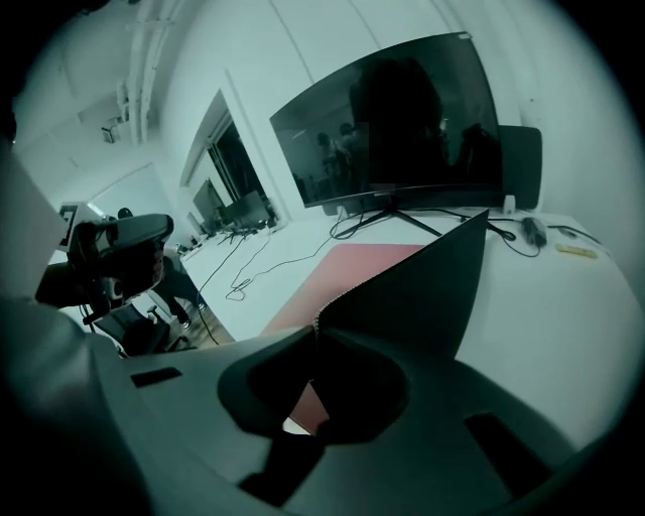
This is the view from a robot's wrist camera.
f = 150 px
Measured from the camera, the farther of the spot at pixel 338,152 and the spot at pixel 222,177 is the spot at pixel 222,177.
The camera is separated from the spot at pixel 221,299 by 0.448 metres.
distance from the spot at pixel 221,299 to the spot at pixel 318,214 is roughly 0.645 metres
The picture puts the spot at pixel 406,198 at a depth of 0.472 metres.
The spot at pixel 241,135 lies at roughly 0.755 metres from the camera.
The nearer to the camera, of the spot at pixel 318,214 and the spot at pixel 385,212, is the spot at pixel 385,212.
